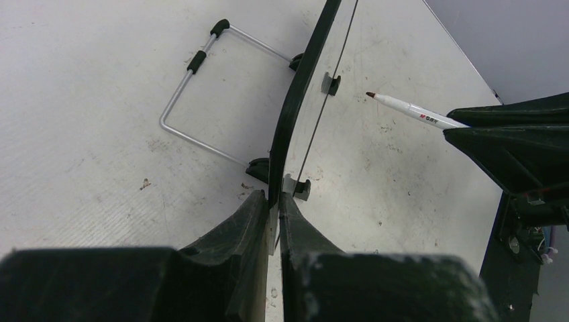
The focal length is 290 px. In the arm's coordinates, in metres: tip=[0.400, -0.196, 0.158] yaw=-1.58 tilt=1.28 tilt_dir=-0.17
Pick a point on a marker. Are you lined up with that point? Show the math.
Marker: at (413, 111)
Where the gripper would land if it went straight down: (204, 229)
Offset right in the image ~ 0.123 m
Offset up in the image ~ 0.086 m
Image right, in the arm's axes = (cos(yaw), sin(yaw)) = (cos(-1.58), sin(-1.58)) = (-0.009, -1.000)
Image up, in the arm's axes = (-sin(yaw), cos(yaw)) = (1.000, -0.009)
Move = offset right * image right + offset up * image up = 0.123 * (-0.009, -1.000) + 0.086 * (1.000, -0.009) = (0.085, -0.124) m
Goal = tip + move = (0.400, -0.196) + (0.085, -0.124) = (0.485, -0.320) m
Length of the move = sqrt(0.085**2 + (-0.124)**2) = 0.150 m
Lined up (within 0.02 m)? 0.150 >= 0.02, so no
